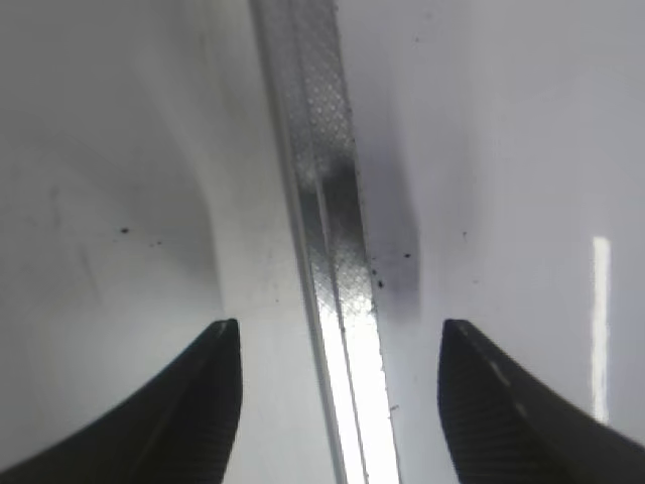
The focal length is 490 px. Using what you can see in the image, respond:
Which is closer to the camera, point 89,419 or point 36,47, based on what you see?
point 36,47

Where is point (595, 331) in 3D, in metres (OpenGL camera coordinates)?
(0.085, -0.033, -0.157)

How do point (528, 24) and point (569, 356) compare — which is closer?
point (528, 24)

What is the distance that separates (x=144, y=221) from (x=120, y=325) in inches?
1.25

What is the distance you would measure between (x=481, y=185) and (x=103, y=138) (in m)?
0.100

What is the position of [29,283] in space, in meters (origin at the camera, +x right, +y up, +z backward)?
(-0.078, -0.015, -0.133)

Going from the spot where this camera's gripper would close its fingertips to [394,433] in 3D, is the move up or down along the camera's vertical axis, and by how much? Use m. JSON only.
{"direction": "down", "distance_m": 0.029}

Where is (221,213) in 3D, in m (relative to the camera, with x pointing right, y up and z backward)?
(-0.027, 0.003, -0.134)

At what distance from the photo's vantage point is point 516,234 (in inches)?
5.67

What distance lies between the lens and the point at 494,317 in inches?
5.91

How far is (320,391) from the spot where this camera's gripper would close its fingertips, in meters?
0.040

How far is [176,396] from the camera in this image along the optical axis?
3.31 inches

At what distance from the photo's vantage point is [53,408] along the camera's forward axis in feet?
0.471

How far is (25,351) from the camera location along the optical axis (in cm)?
13.8

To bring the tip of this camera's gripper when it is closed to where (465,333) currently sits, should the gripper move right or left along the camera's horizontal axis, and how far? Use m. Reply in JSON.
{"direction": "right", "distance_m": 0.028}

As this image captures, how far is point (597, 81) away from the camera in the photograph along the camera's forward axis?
0.136m

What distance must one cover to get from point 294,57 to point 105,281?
0.078 metres

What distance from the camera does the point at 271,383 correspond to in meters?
0.153

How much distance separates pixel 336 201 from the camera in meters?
0.134

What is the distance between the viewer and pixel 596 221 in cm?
14.7

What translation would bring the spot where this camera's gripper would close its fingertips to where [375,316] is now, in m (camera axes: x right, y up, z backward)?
(0.013, 0.009, -0.024)

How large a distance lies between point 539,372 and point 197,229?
11.5 centimetres

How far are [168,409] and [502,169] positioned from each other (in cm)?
10.5
